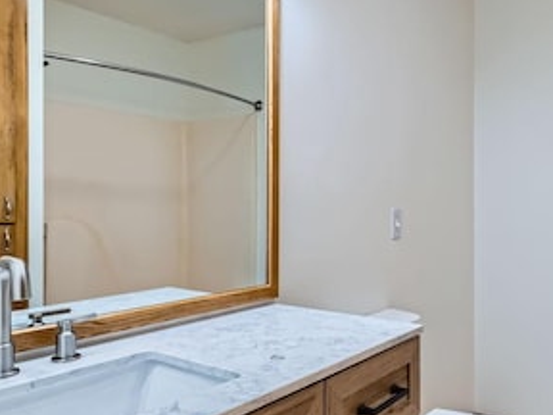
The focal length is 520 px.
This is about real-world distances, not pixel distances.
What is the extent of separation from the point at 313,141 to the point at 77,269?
80cm

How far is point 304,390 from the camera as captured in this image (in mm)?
891

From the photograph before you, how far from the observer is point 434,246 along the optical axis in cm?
227

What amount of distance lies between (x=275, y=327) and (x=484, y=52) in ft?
6.58

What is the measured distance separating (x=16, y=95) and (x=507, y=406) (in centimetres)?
245

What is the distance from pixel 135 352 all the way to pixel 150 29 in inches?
30.1

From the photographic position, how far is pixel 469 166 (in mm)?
2558

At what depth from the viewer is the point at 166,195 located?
4.52 feet

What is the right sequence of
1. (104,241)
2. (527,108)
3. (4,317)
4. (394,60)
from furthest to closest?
1. (527,108)
2. (394,60)
3. (104,241)
4. (4,317)

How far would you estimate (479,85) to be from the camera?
8.50 feet

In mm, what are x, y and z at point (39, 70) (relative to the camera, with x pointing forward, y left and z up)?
(1173, 466, 278)

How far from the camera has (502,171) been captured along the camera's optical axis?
2.50m

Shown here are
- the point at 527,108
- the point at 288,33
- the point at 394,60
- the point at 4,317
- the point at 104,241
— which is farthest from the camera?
the point at 527,108

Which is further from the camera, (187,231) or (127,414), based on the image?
(187,231)

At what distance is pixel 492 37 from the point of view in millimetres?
2549

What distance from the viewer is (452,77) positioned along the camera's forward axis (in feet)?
7.92

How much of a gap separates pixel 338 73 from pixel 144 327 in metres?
1.03

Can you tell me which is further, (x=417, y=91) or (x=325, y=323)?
(x=417, y=91)

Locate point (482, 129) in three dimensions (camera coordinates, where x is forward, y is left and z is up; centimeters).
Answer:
(258, -107, 40)

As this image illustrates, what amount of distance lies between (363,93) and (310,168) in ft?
1.35

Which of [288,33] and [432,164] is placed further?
[432,164]

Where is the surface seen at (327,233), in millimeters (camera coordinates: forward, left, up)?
(1732, -180, -86)

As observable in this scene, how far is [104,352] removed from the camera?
1.12 meters
